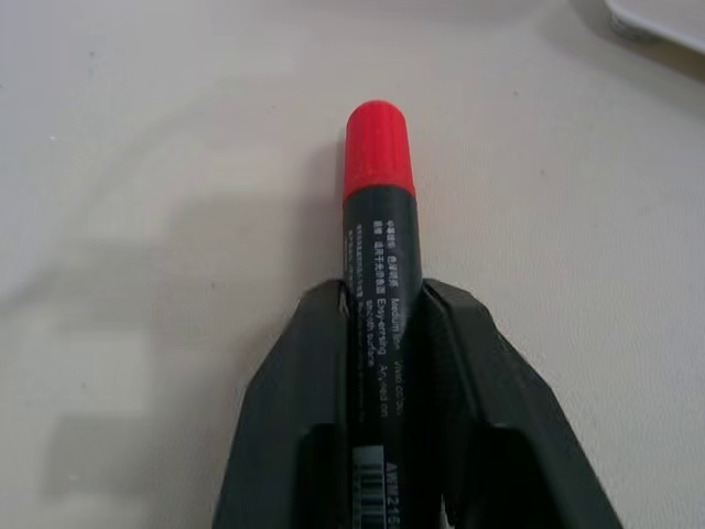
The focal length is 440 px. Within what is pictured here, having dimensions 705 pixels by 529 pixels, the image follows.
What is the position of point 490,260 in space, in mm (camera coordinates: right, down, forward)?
(35, -2, 110)

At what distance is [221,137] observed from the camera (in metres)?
0.13

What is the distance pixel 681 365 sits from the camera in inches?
3.83

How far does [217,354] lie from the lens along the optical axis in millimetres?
99

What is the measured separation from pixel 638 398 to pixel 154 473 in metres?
0.10

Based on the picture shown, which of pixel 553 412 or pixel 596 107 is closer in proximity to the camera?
pixel 553 412

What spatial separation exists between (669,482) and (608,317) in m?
0.04

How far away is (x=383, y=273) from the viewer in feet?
0.29

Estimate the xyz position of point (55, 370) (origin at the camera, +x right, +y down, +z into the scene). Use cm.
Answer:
(-6.6, 2.3, 9.7)

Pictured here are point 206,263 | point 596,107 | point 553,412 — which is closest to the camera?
point 553,412

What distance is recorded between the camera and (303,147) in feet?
0.41

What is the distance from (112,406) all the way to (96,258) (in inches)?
1.52

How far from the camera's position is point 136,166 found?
12.3 cm

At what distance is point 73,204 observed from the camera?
11.7 centimetres

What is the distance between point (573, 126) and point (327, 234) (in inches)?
3.28

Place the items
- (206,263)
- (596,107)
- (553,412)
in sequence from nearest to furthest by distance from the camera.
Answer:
1. (553,412)
2. (206,263)
3. (596,107)

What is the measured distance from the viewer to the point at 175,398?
94 millimetres

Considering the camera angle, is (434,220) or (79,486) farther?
(434,220)

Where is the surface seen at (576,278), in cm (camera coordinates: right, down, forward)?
(5.6, 0.3, 10.7)

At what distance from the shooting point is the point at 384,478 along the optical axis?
2.87 inches

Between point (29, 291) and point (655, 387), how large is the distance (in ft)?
0.49

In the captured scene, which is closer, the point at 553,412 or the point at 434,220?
the point at 553,412

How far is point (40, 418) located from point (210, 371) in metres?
0.04
